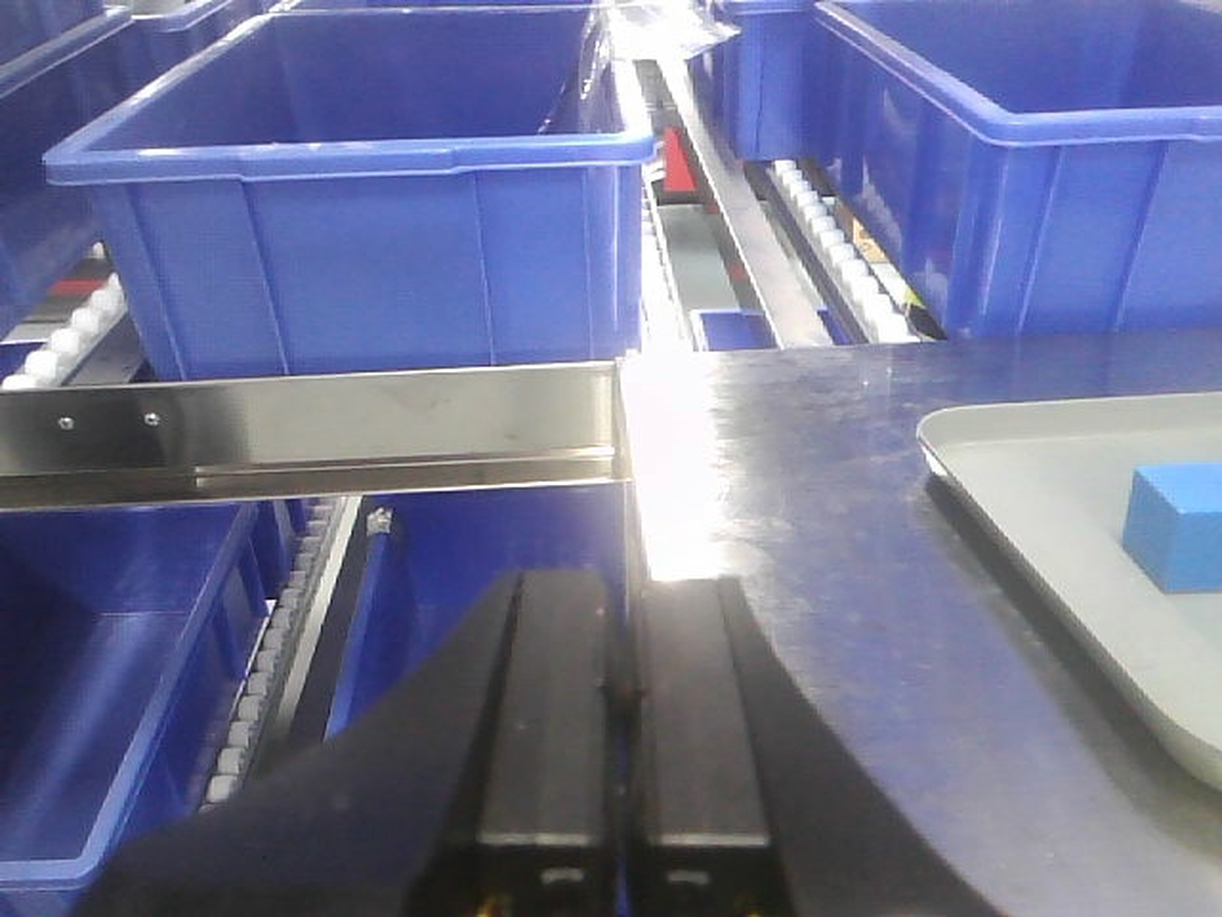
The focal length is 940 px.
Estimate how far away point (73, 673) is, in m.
1.22
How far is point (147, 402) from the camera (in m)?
0.63
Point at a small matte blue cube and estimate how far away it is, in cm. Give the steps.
Pixel: (1173, 526)
Edges: (1172, 465), (1172, 591)
Apparent size = 591 - 465 = 126 px
Real size ≈ 4.7 cm
Distance = focal length * real size / apparent size = 940 * 4.7 / 126 = 35.1 cm
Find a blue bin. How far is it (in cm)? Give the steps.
Pixel: (388, 190)
Edges: (96, 202), (640, 177)
Apparent size = sqrt((640 - 96)^2 + (202 - 177)^2) = 545 px
Real size ≈ 31.8 cm
Distance = focal length * real size / apparent size = 940 * 31.8 / 545 = 54.8 cm
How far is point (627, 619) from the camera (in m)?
0.12
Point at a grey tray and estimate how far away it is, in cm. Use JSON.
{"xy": [1041, 469], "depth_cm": 44.1}
